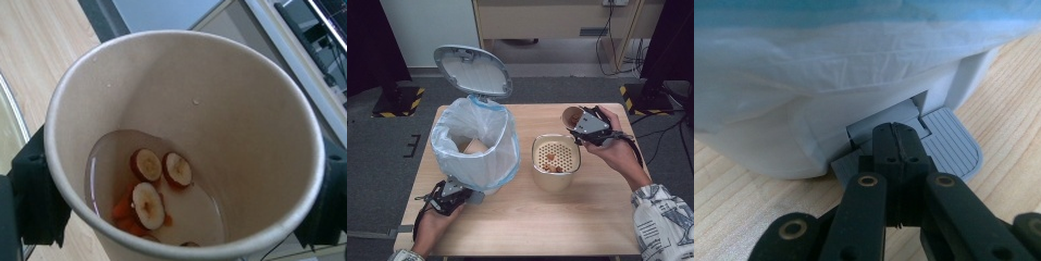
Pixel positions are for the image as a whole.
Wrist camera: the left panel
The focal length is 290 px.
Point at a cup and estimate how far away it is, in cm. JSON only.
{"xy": [210, 95], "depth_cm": 11.2}
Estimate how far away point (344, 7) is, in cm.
147.3
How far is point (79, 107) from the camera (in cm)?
8.9
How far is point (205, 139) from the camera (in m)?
0.13
